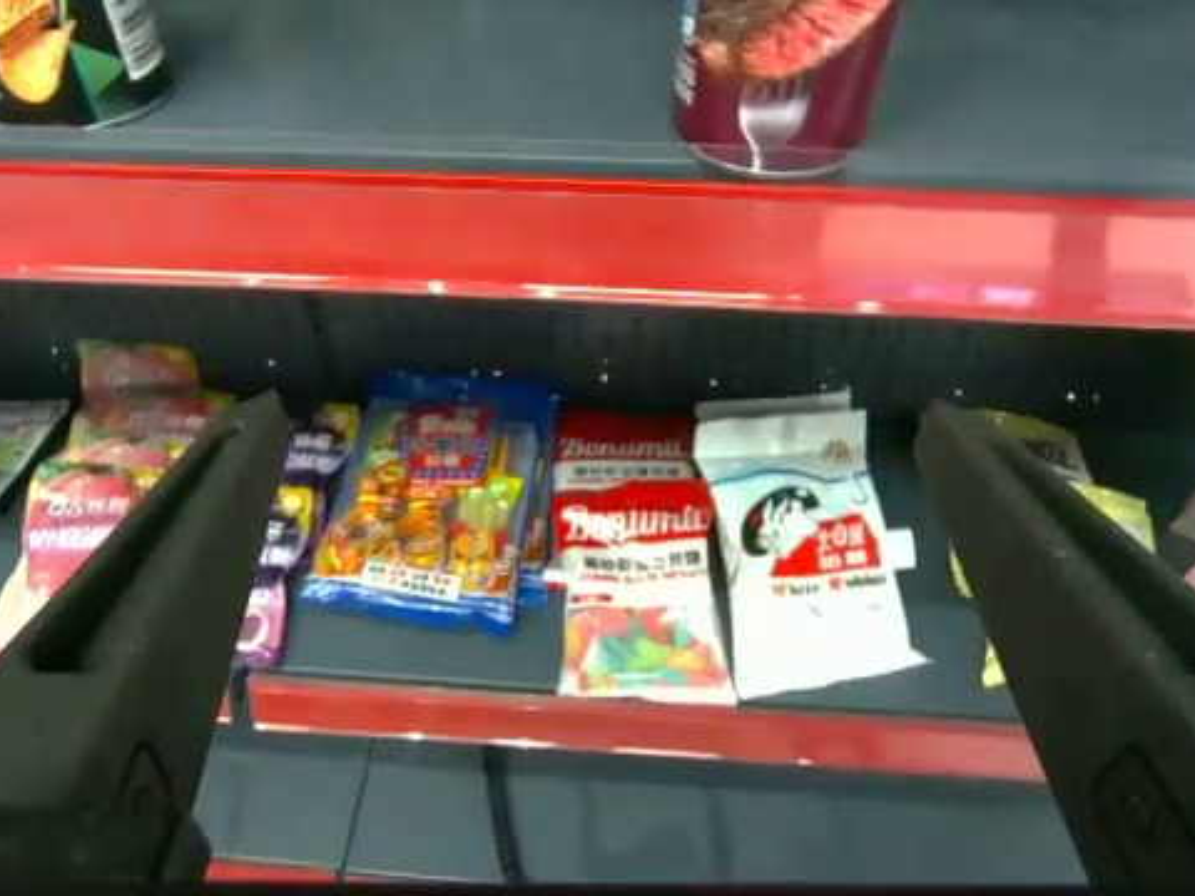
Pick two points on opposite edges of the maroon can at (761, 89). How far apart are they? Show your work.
Physical size: about 6.2 cm
Edge pixels: (675, 89), (877, 89)
Apparent size = 877 - 675 = 202 px
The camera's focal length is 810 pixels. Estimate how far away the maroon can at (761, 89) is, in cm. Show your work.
Distance from the camera = focal length * physical size / apparent size = 810 * 6.2 / 202 = 24.9 cm
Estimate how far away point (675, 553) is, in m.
0.607
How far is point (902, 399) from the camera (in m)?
0.717
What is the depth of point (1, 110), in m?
0.287
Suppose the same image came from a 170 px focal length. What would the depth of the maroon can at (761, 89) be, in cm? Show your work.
Distance from the camera = focal length * physical size / apparent size = 170 * 6.2 / 202 = 5.2 cm
